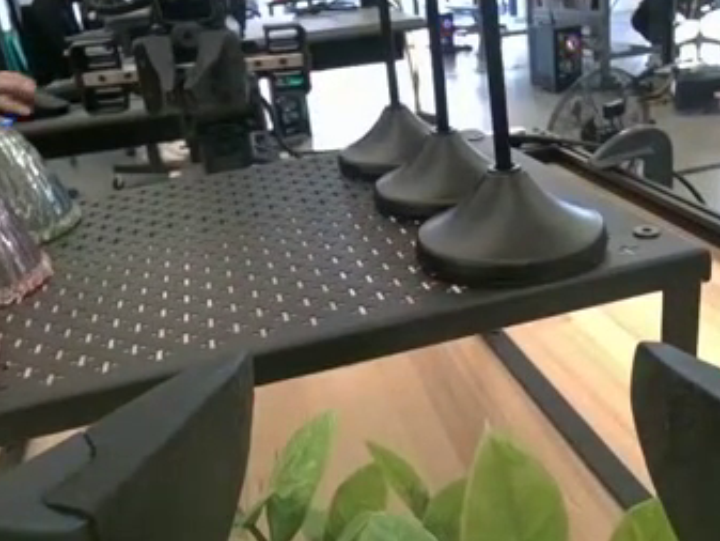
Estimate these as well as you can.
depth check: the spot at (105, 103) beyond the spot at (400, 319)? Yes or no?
Yes.
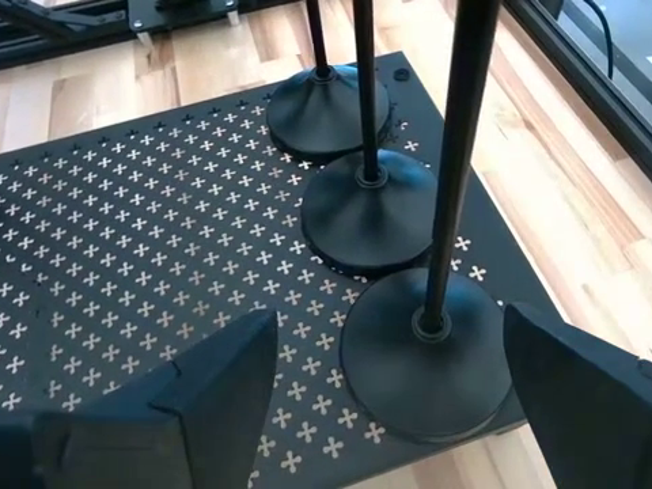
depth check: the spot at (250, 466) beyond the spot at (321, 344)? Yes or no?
No.
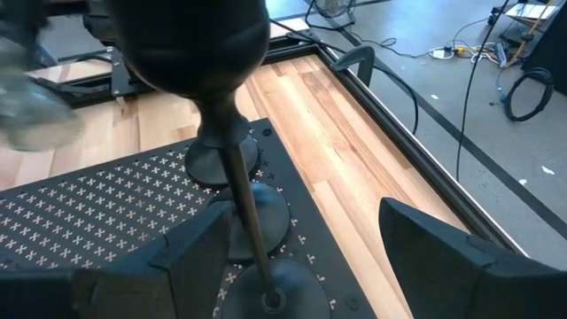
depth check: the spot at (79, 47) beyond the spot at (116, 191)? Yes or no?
Yes.
